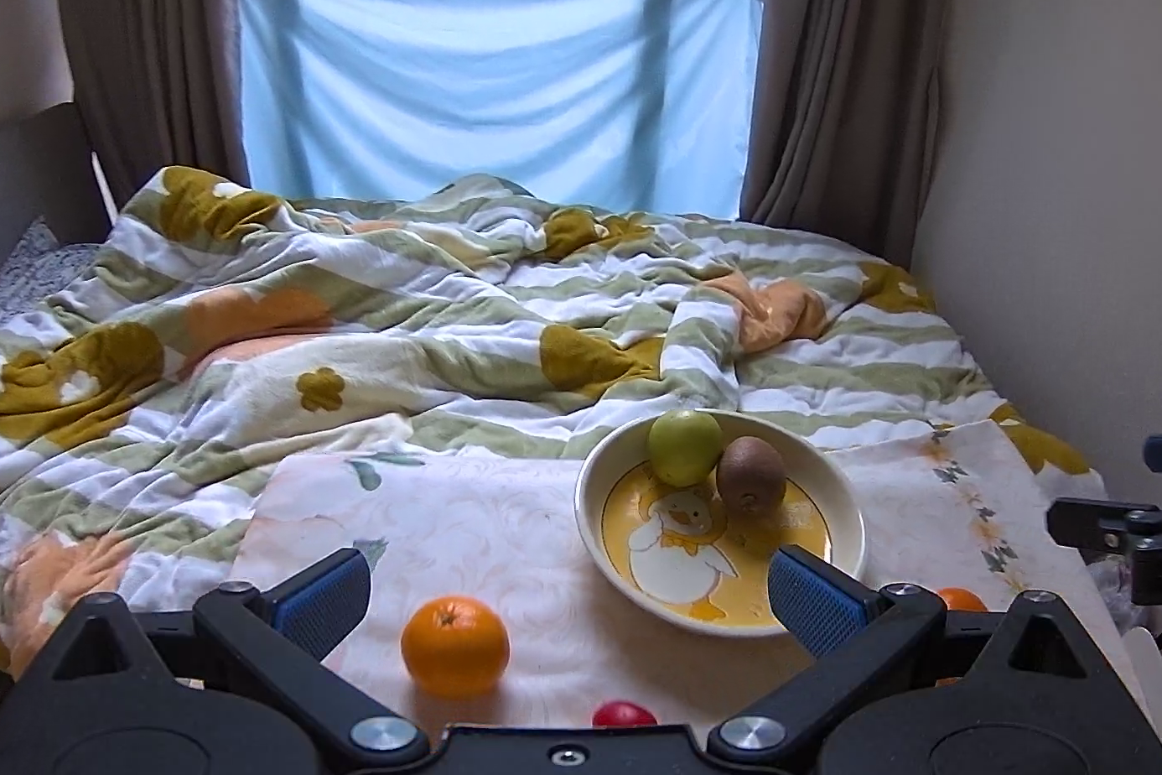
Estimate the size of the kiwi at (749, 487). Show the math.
True size ≈ 5.6 cm
Edges: (747, 517), (754, 437)
Size in the image = √((754 - 747)² + (517 - 437)²) = 80 px
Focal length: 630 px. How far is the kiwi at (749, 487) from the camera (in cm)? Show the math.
Depth = focal length · true size / size in the image = 630 · 5.6 / 80 = 44.1 cm
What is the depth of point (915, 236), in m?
1.335
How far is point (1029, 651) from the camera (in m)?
0.077
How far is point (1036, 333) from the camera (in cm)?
92.6
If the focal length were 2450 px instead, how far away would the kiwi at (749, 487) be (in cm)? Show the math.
Depth = focal length · true size / size in the image = 2450 · 5.6 / 80 = 171.5 cm
